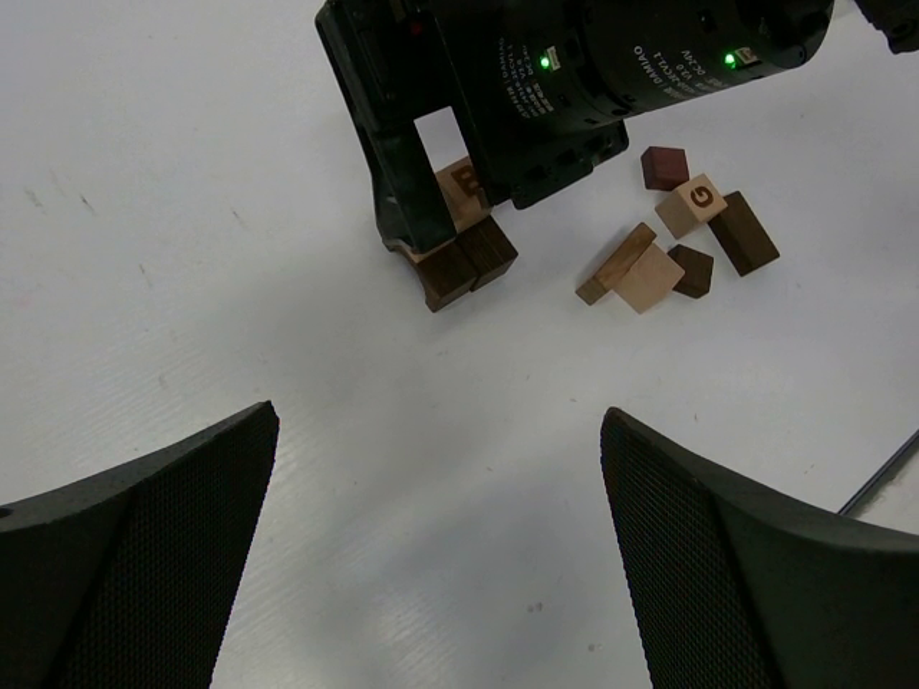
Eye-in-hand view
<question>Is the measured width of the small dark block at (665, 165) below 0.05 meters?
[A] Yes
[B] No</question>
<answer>[A]</answer>
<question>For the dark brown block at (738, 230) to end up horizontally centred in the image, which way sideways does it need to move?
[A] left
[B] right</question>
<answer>[A]</answer>
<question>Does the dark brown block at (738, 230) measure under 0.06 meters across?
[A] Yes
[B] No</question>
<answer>[A]</answer>
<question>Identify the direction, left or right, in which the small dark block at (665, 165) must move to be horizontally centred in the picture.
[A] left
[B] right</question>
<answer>[A]</answer>
